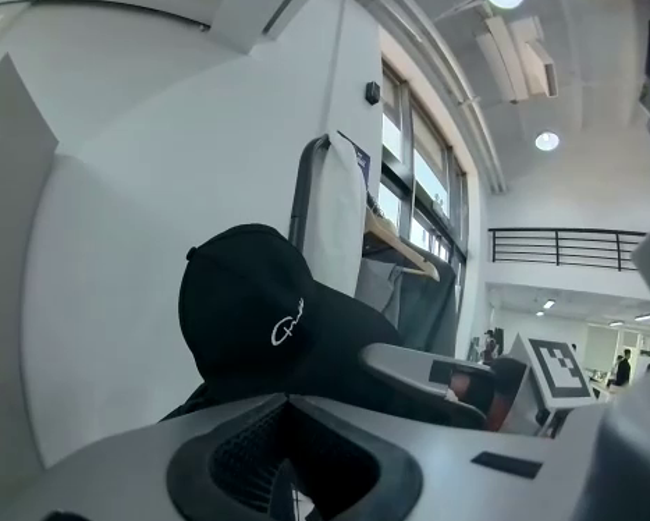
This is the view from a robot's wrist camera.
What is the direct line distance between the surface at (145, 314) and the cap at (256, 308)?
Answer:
649 millimetres.
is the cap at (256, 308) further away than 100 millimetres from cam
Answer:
Yes.
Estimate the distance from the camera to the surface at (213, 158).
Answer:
707 millimetres.
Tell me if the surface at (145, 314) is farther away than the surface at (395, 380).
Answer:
Yes.
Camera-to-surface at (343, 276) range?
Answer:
368 millimetres.
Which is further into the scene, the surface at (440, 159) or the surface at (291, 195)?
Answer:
The surface at (440, 159).
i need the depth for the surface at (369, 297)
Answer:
440 millimetres.
